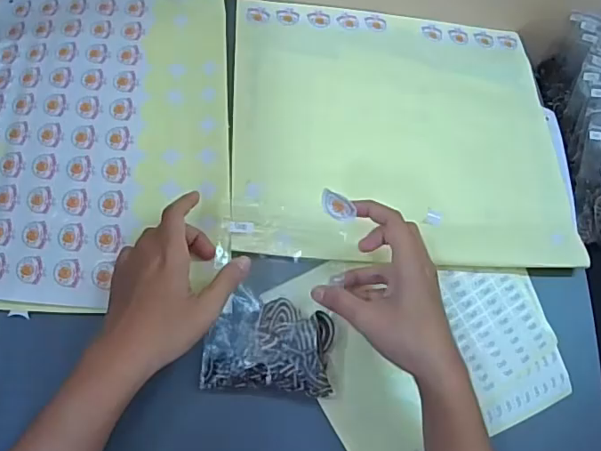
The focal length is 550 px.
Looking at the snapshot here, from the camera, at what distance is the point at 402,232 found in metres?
0.37

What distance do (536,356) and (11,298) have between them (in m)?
0.43

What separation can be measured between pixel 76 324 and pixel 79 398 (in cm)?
9.8

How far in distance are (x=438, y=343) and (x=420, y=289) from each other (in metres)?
0.04

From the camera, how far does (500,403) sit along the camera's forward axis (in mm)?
415

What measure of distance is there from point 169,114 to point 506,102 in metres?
0.34

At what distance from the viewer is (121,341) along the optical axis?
1.054 ft

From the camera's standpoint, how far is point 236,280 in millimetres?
380

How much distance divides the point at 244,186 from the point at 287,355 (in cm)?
14.5

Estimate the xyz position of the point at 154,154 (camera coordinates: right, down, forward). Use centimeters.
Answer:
(-12.1, -5.8, 44.3)

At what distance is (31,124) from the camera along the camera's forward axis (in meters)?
0.43

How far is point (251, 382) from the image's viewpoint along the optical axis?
1.247 feet

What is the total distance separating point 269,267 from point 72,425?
7.46 inches

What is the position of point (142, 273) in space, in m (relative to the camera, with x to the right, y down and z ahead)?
(-0.104, 0.033, 0.351)

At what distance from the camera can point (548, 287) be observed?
18.35 inches

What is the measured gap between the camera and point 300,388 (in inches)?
15.01

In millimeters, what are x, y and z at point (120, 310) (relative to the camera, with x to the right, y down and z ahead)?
(-115, 56, 339)

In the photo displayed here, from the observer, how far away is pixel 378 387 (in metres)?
0.40
